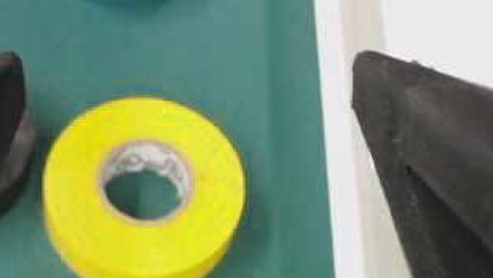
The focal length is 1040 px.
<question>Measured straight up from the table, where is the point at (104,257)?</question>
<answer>1.7 centimeters</answer>
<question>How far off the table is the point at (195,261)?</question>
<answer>1.8 centimeters</answer>
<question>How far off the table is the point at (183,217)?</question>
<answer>1.8 centimeters</answer>
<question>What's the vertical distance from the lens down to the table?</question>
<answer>35.2 centimeters</answer>
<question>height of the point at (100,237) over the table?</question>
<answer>1.7 centimeters</answer>
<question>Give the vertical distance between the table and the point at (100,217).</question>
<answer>1.7 centimeters</answer>
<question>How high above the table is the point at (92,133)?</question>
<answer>1.7 centimeters</answer>
